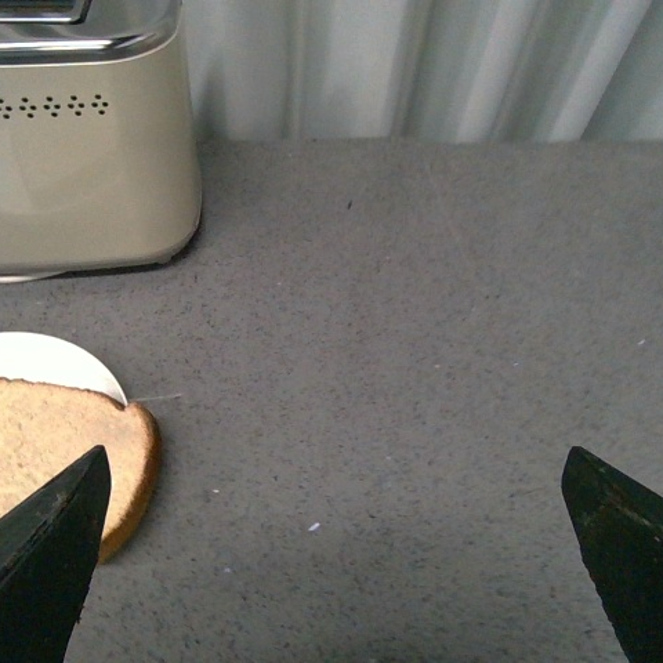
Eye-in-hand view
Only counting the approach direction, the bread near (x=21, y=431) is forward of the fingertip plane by 0.177 meters.
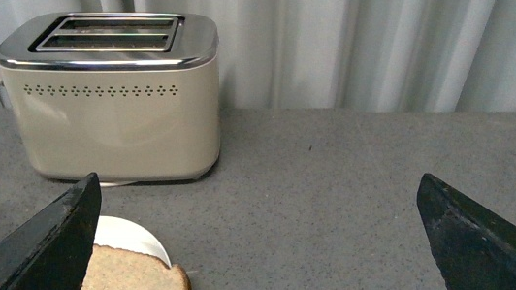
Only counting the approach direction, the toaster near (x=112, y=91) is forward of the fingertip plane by 0.286 meters.
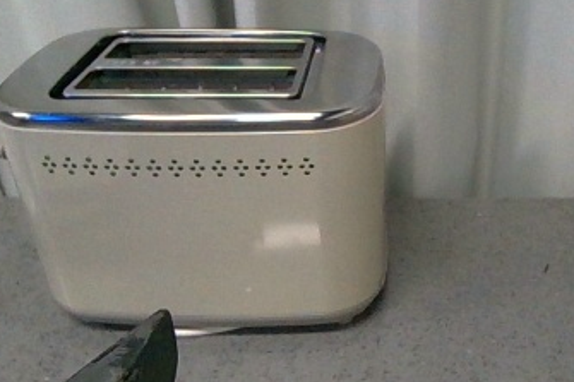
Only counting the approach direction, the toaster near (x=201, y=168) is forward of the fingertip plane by 0.287 meters.
